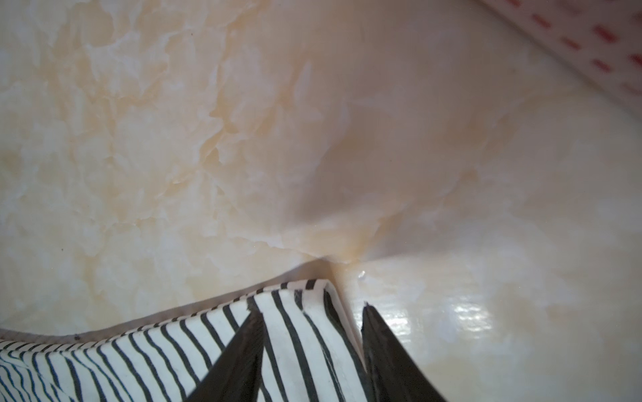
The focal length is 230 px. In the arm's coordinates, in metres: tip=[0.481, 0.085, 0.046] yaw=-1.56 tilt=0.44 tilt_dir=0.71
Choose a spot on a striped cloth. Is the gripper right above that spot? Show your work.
Striped cloth: pixel (152, 363)
Spot straight below the gripper: (324, 284)
Gap right in the picture ≈ -0.138 m
Gap up in the picture ≈ -0.086 m
Picture right, in the arm's axes = (cos(yaw), sin(yaw)) = (cos(-1.56), sin(-1.56)) = (0.011, -1.000)
Picture up, in the arm's axes = (-sin(yaw), cos(yaw)) = (1.000, 0.011)
Move = gap right × picture right + gap up × picture up = -0.138 × (0.011, -1.000) + (-0.086) × (1.000, 0.011) = (-0.088, 0.137) m
New position = tip + move = (0.481, 0.085) + (-0.088, 0.137) = (0.393, 0.222) m
Distance to move = √((-0.088)² + 0.137²) = 0.163 m
Lined up (within 0.02 m)? 0.163 ≥ 0.02, so no
